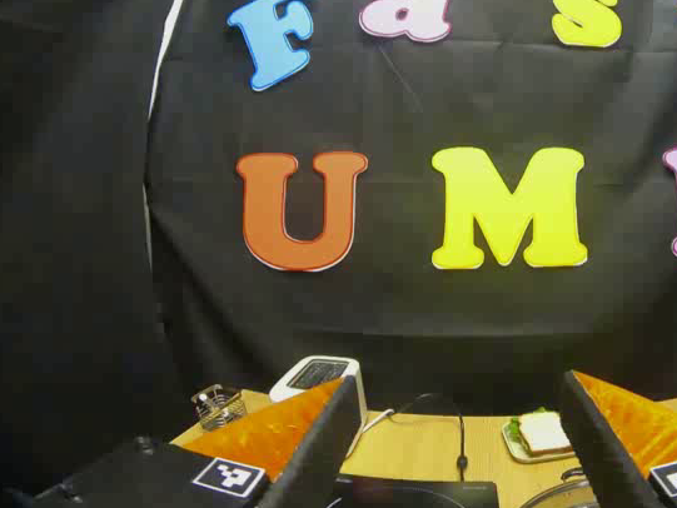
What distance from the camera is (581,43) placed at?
2.443ft

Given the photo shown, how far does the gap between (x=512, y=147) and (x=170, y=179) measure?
0.897 metres

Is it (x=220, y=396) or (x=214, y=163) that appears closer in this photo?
(x=220, y=396)

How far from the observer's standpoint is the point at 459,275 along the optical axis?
88.0 cm

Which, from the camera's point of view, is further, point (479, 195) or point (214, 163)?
point (214, 163)

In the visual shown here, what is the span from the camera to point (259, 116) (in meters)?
0.986

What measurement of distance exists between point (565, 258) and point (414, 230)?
360mm

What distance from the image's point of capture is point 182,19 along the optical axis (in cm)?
100.0

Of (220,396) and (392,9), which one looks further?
(392,9)

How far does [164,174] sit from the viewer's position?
1026 mm

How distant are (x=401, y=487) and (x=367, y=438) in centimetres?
22.6

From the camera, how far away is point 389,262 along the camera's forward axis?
36.42 inches

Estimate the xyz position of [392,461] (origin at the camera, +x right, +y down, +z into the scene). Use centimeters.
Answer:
(6.6, 45.3, 67.6)

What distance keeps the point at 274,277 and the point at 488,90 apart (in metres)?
0.738

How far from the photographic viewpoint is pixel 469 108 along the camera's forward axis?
84.8 centimetres

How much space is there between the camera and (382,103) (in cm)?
90.5

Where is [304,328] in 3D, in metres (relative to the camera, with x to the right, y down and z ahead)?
(-0.092, 0.208, 0.987)

